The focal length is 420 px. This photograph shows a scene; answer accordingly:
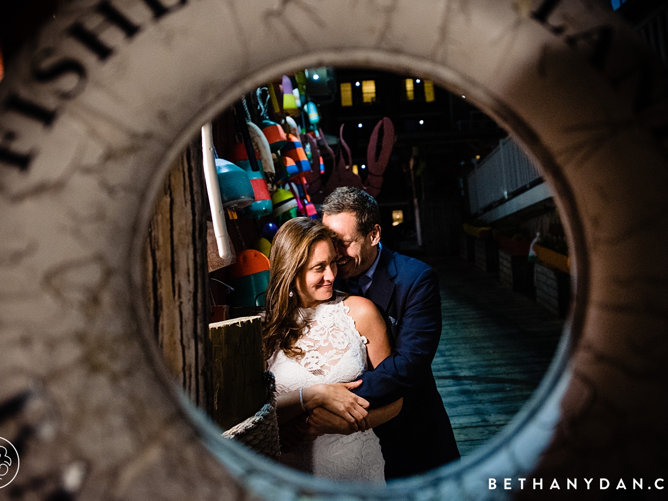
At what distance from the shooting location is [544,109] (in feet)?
1.64

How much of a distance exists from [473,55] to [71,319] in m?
0.57

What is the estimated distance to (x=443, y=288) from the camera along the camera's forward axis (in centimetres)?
902

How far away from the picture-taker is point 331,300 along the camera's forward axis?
66.4 inches

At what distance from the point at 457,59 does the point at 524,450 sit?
49 centimetres

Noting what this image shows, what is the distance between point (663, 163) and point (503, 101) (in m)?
0.19

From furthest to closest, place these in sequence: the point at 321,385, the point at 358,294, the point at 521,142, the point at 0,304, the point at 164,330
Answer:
the point at 358,294 → the point at 321,385 → the point at 164,330 → the point at 521,142 → the point at 0,304

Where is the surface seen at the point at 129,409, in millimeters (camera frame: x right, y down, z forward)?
(-237, 184, 477)

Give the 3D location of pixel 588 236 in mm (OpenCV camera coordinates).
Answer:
(303, -17, 498)

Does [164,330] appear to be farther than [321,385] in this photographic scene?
No

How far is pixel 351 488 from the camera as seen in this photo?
54cm

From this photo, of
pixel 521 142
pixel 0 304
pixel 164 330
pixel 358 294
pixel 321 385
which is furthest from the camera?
pixel 358 294

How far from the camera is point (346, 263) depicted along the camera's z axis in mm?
1921

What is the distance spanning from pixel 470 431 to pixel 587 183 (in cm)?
326

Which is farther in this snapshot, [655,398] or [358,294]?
[358,294]

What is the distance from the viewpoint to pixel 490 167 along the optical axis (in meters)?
10.2

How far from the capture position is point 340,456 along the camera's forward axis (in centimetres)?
149

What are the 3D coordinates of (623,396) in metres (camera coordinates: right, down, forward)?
(0.33, 0.17, 0.48)

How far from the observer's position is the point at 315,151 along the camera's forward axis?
4612 mm

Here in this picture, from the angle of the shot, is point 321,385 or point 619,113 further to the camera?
point 321,385

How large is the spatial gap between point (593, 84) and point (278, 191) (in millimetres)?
2236

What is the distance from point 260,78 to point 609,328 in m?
0.52

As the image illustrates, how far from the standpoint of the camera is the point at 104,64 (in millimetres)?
495
